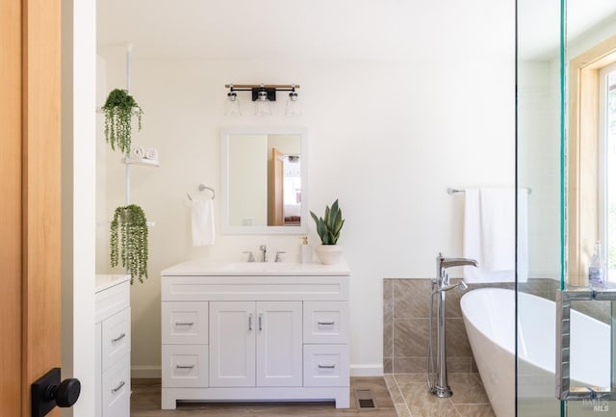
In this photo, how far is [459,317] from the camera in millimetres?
2955

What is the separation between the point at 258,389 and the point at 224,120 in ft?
6.67

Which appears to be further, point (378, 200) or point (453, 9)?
point (378, 200)

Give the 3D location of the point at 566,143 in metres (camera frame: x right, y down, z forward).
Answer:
(0.52, -0.13, 0.73)

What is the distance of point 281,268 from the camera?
8.67 ft

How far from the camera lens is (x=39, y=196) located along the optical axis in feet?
2.17

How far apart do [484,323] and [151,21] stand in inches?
122

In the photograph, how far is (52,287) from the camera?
704 millimetres

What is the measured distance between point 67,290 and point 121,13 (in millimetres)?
2136

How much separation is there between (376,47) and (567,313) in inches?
97.8

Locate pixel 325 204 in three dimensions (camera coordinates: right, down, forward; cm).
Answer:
(15, -3, 298)

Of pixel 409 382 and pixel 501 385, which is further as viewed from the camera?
pixel 409 382

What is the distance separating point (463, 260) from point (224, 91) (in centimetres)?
227

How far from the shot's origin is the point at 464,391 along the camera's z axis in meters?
2.65

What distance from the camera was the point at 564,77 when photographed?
0.72 meters

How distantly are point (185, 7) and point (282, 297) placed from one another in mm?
1916

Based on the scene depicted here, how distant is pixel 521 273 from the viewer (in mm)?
898

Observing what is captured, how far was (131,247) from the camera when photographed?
93.4 inches

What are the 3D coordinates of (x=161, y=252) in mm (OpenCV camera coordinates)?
(-1192, 359, 2941)

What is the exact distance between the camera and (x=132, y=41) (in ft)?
8.68
